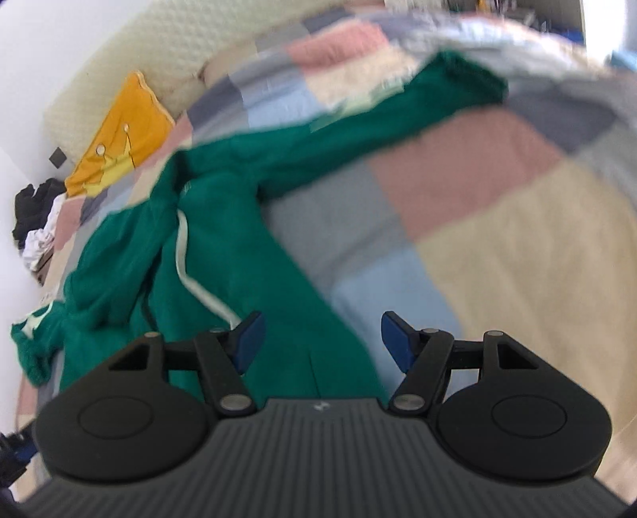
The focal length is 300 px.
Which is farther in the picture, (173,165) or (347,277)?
(173,165)

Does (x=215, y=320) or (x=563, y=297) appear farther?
(x=215, y=320)

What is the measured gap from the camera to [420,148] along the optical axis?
36.8 cm

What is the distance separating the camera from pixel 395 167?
0.36 metres

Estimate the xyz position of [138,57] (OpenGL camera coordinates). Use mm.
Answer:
(-692, 710, -769)

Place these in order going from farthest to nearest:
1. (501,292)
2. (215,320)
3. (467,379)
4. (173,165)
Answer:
(173,165), (215,320), (501,292), (467,379)

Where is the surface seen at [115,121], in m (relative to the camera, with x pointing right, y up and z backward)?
(-0.769, 0.466, -0.814)

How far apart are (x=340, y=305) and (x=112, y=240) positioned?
44.8 cm

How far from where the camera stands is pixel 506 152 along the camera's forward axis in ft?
0.99

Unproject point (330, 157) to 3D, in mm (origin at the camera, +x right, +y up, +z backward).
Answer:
(9, 122, -385)

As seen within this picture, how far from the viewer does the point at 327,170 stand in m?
0.39

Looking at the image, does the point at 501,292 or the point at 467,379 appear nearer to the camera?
the point at 467,379

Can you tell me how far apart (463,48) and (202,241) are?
0.65 meters

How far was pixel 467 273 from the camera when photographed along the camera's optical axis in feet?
0.77

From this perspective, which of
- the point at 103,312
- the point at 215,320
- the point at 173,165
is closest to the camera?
the point at 215,320

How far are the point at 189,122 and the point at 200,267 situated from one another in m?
0.59

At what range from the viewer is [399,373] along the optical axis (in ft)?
0.67

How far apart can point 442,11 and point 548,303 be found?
3.932ft

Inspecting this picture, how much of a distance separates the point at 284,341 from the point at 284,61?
2.255 feet

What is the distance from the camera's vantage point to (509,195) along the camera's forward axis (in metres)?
0.26

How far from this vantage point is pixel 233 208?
348 millimetres

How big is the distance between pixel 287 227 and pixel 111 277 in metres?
0.31

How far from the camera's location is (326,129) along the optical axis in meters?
0.40
